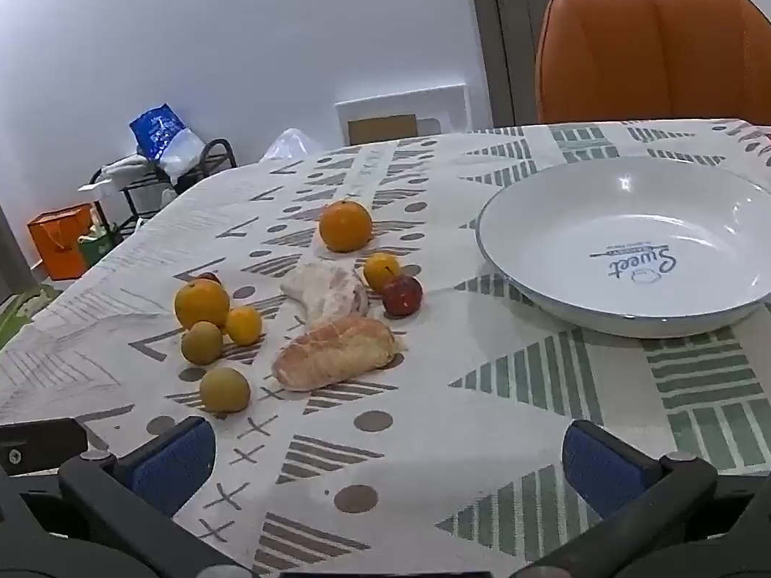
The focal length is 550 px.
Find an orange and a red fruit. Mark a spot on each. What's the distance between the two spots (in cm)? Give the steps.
Orange: pixel (347, 227), depth ≈ 41.4 cm
Red fruit: pixel (404, 293), depth ≈ 33.2 cm
Difference across the image ≈ 6.4 cm
Depth difference = 41.4 - 33.2 = 8.2 cm
Total distance = sqrt(difference across the image^2 + depth difference^2) = sqrt(6.4^2 + 8.2^2) = 10.4 cm
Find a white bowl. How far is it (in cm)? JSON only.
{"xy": [635, 247], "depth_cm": 33.8}
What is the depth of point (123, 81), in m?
1.95
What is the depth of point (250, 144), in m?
2.01
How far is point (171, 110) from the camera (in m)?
1.97
